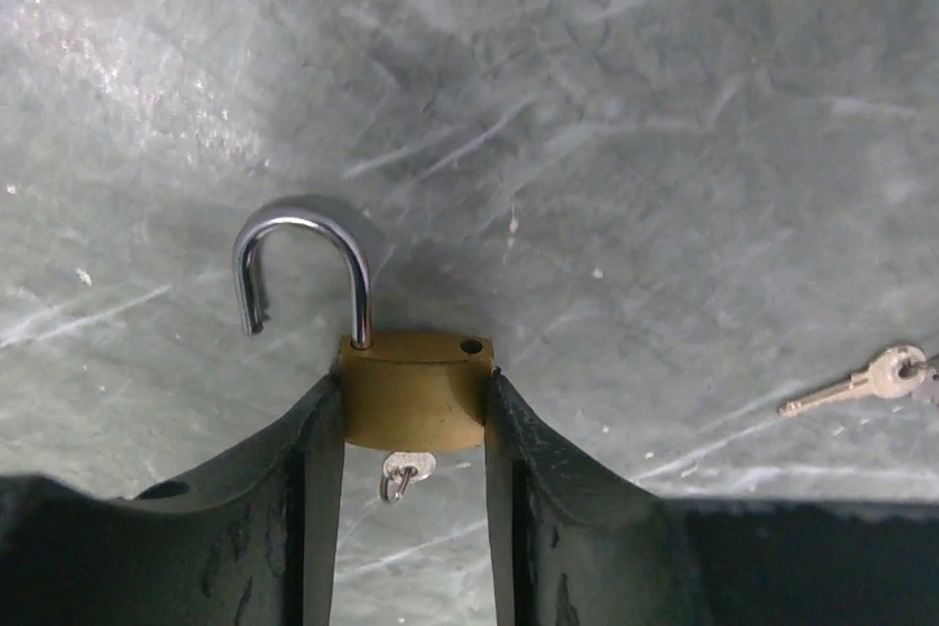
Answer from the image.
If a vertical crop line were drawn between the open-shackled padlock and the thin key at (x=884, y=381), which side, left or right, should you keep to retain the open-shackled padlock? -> left
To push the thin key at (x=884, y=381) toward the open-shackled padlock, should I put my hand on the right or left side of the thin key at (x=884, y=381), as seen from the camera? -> right
